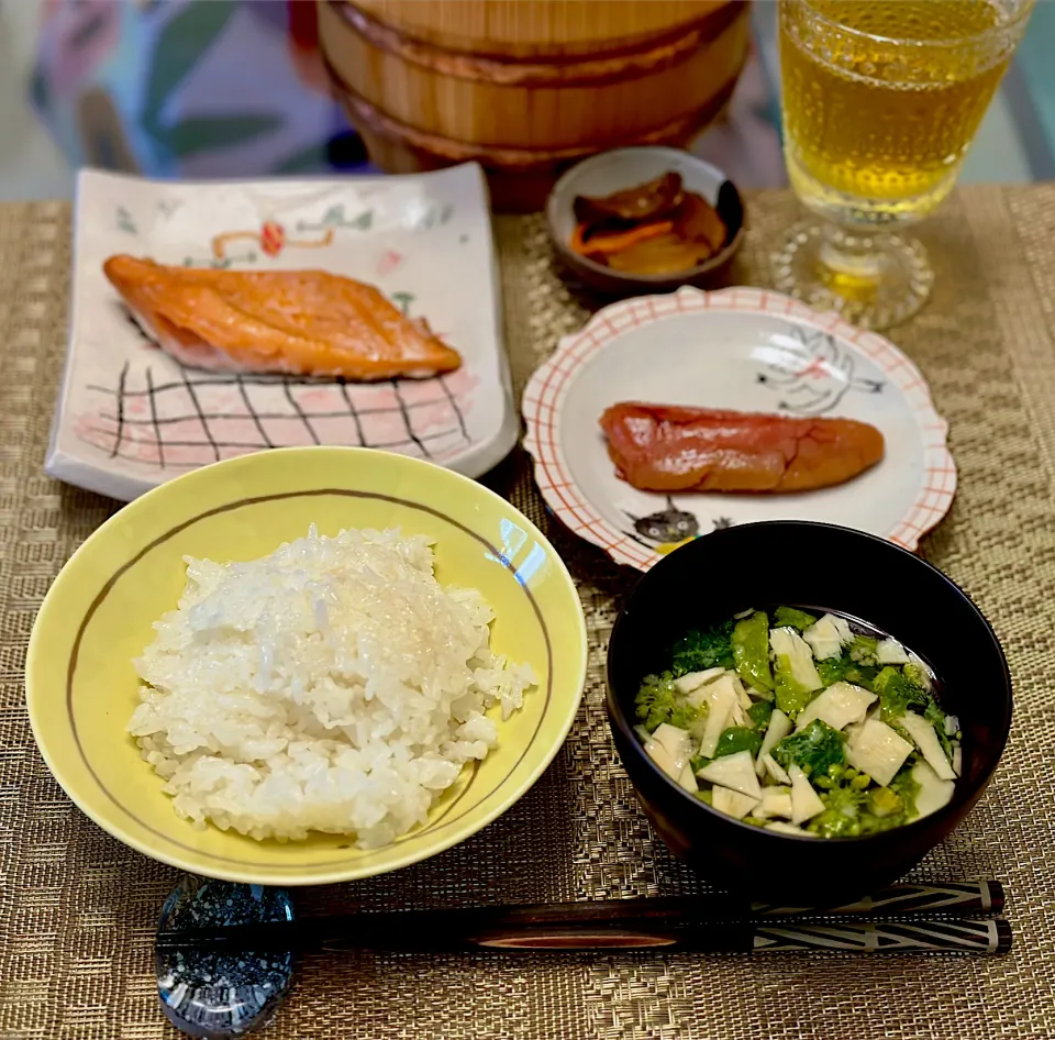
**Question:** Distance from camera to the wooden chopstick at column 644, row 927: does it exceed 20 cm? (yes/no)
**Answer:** yes

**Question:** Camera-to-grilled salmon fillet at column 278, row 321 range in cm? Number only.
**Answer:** 61.0

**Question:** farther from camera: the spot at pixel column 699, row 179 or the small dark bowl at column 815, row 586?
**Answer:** spot at pixel column 699, row 179

